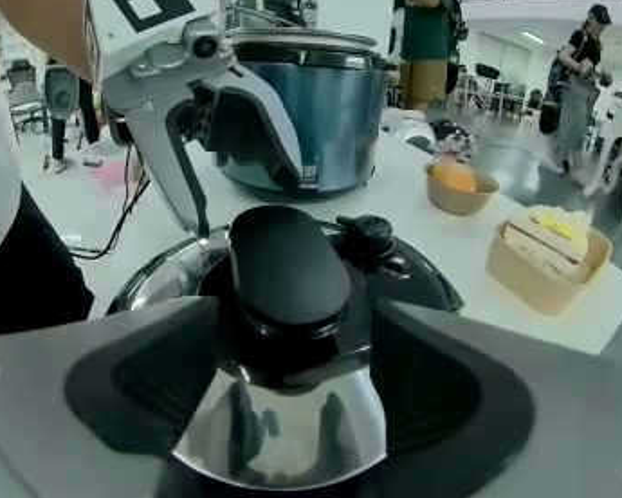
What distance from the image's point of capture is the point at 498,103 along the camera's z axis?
4867 millimetres

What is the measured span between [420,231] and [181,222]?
28.6 centimetres

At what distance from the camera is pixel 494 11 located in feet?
14.00

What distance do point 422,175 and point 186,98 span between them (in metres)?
0.45

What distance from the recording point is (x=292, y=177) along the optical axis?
0.19 metres

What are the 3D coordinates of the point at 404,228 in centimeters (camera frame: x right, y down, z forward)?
(12.0, -2.4, 34.4)

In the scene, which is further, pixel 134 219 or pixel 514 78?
pixel 514 78

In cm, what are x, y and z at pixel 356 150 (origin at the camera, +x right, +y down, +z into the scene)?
(5.9, -12.3, 32.9)

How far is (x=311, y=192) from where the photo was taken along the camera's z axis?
1.138 ft

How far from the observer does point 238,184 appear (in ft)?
1.31

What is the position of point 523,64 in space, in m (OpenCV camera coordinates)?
(5.991, -4.584, 5.210)

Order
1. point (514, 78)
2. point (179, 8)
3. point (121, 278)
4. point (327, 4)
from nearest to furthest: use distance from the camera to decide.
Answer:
point (179, 8)
point (121, 278)
point (327, 4)
point (514, 78)

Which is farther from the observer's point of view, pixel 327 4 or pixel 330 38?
pixel 327 4

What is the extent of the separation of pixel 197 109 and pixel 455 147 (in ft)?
1.35

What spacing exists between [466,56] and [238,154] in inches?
306.38

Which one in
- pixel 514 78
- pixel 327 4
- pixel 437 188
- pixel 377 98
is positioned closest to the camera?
pixel 377 98

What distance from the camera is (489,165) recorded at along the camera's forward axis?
213.7 cm

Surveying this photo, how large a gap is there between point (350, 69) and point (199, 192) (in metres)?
0.23

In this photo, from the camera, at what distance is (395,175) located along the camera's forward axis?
1.599 feet

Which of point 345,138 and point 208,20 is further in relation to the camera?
point 345,138

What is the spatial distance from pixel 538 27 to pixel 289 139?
27.469ft

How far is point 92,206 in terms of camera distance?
1.54 meters

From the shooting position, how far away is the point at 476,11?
4.67m
